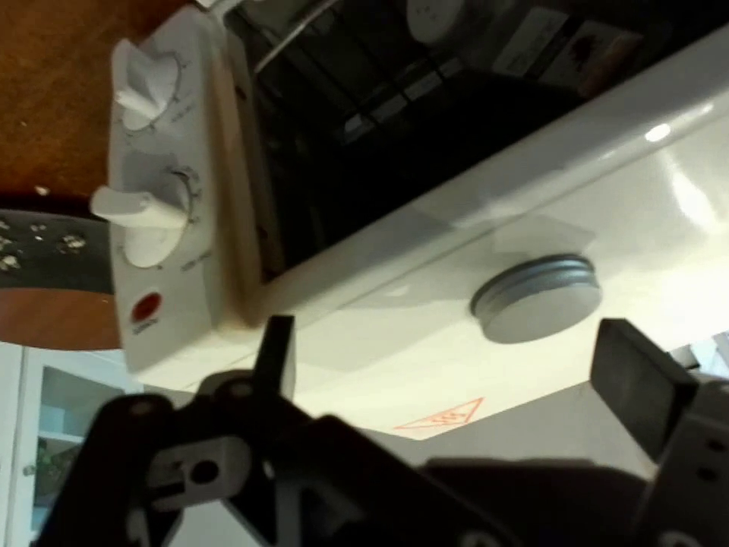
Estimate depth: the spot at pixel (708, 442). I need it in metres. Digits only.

0.095

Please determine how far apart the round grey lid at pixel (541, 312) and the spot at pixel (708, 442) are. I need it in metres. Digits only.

0.093

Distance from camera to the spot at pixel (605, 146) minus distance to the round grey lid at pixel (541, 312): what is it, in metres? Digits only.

-0.043

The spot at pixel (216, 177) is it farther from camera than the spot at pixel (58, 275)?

no

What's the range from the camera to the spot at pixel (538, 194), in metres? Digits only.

0.152

